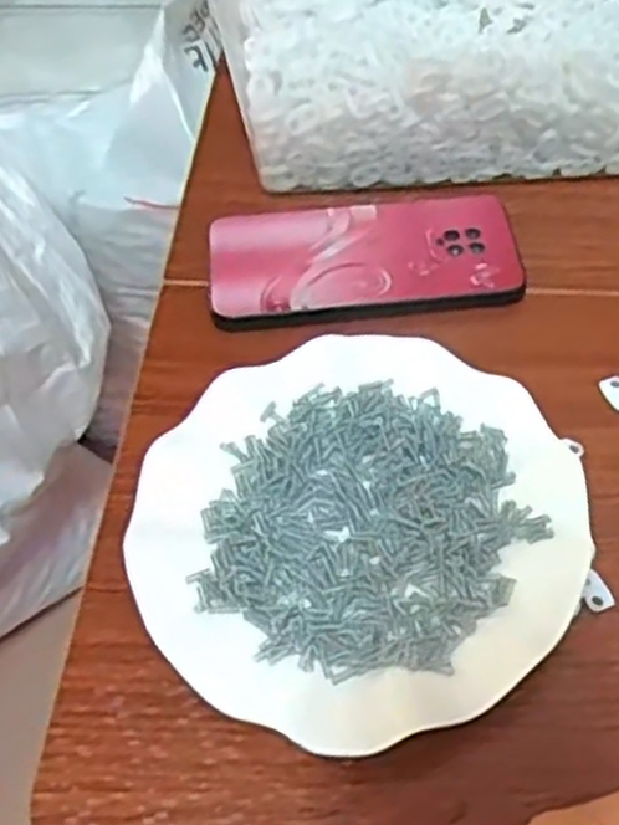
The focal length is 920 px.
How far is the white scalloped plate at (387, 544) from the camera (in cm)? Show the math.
Opposite edges: (123, 544), (596, 547)
True span parallel to the image plane: about 20.1 cm
Span in pixels = sqrt((596 - 123)^2 + (547 - 544)^2) = 473 px
Distance = focal length * true span / span in pixels = 920 * 20.1 / 473 = 39.1 cm
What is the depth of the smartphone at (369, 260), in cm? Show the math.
Opposite edges: (209, 276), (516, 246)
True span parallel to the image plane: about 16.6 cm
Span in pixels = sqrt((516 - 209)^2 + (276 - 246)^2) = 308 px
Distance = focal length * true span / span in pixels = 920 * 16.6 / 308 = 49.6 cm
